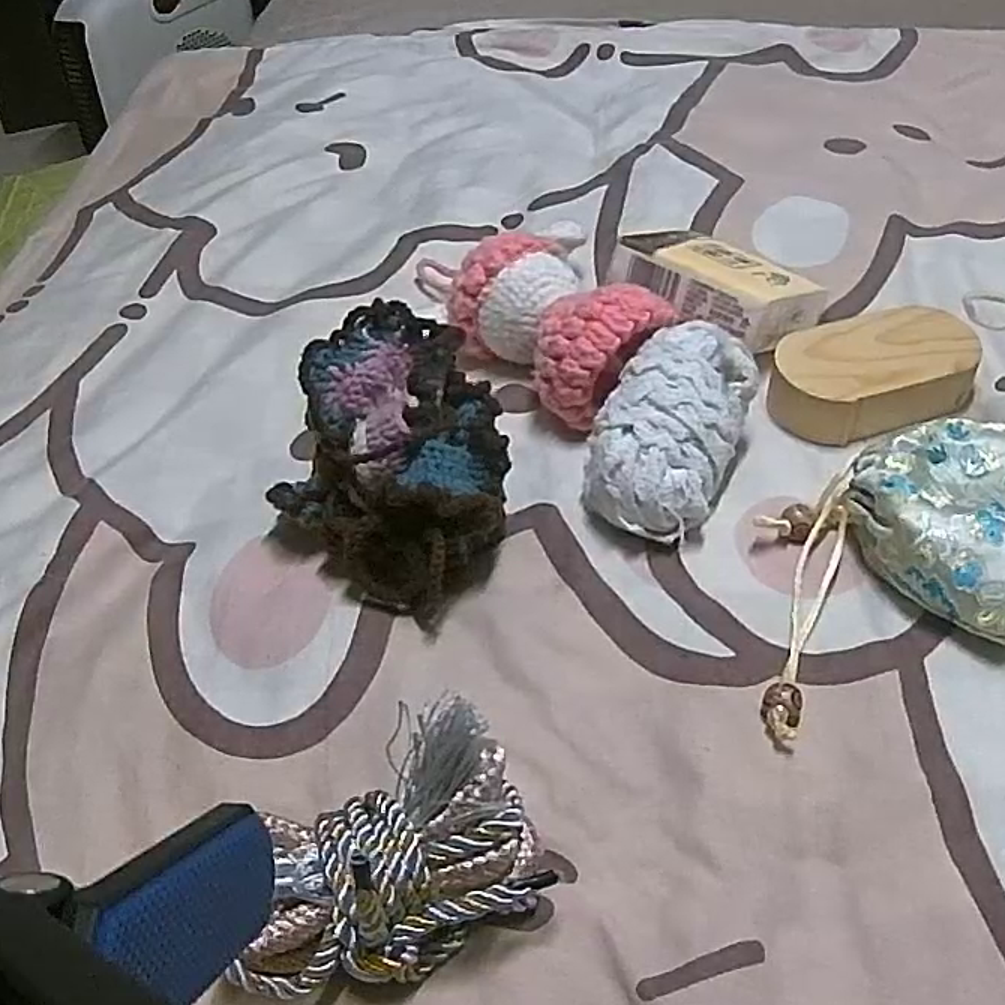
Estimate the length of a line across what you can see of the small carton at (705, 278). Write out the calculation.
Actual size ≈ 8.1 cm
Edge pixels: (621, 238), (802, 325)
Size in the image = √((802 - 621)² + (325 - 238)²) = 201 px
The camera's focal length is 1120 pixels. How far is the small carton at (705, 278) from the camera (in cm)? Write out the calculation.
Distance = focal length · actual size / size in the image = 1120 · 8.1 / 201 = 45.1 cm
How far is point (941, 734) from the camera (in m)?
0.316
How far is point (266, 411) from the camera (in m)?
0.426
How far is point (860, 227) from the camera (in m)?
0.512
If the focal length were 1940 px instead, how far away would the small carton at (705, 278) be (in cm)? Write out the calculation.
Distance = focal length · actual size / size in the image = 1940 · 8.1 / 201 = 78.2 cm
